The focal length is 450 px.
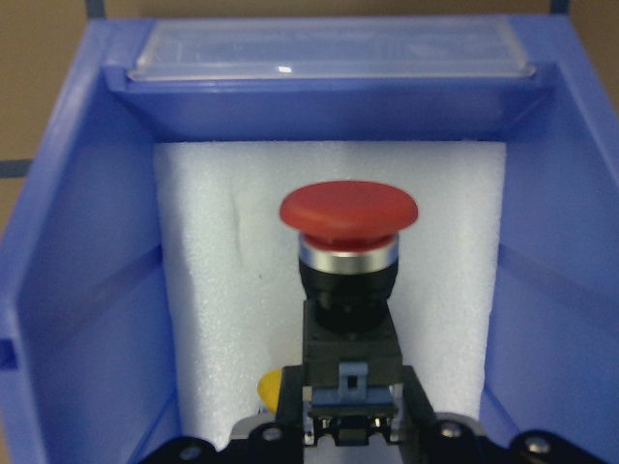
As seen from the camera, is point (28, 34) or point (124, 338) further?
point (28, 34)

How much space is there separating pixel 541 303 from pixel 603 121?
0.08 m

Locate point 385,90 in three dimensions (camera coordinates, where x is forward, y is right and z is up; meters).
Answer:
(0.180, 0.029, 0.058)

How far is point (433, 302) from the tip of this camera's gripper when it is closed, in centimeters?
9.2

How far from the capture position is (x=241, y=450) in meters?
0.11

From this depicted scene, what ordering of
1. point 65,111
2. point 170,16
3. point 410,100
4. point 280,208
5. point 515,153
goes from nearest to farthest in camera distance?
point 280,208
point 65,111
point 410,100
point 515,153
point 170,16

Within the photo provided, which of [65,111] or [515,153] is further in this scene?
[515,153]

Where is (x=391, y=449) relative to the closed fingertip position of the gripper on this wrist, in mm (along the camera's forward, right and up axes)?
(5, 17, -22)

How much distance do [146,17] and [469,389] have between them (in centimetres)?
26.2

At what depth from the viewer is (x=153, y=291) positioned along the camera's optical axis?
220 millimetres

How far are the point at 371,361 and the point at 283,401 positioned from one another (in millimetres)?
28

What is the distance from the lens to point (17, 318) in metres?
0.12

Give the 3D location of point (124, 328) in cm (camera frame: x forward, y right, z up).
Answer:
(19.1, -8.0, -4.0)

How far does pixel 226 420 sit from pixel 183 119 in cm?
16.1

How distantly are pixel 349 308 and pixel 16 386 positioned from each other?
9.9 cm

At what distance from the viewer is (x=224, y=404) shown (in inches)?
9.64

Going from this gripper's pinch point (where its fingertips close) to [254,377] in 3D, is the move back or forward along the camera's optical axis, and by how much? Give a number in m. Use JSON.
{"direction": "forward", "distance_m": 0.082}

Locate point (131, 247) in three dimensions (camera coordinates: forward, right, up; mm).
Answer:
(198, -80, -6)

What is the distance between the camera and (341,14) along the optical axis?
0.763ft

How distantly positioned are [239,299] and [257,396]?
0.06m

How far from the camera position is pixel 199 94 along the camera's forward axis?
18.1 cm

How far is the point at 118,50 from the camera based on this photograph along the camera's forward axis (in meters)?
0.18

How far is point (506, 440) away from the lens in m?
0.22

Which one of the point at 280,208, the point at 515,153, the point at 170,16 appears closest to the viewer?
the point at 280,208

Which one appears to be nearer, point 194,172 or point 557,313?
point 557,313

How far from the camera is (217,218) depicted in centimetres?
22.6

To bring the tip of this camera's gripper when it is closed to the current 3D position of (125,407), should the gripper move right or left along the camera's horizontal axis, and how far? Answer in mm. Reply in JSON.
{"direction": "left", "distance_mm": 92}
